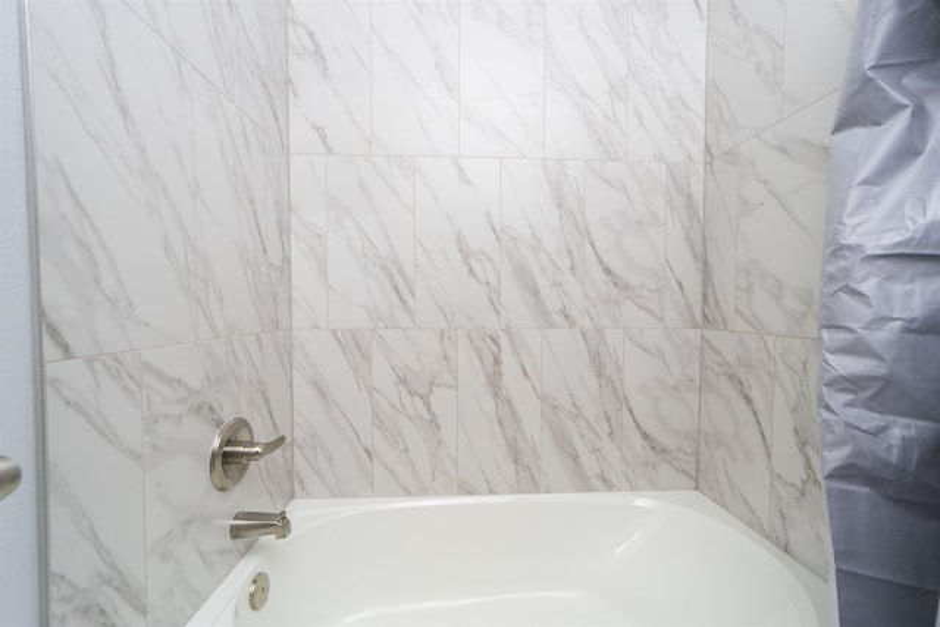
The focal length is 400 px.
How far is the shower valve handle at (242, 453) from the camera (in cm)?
85.9
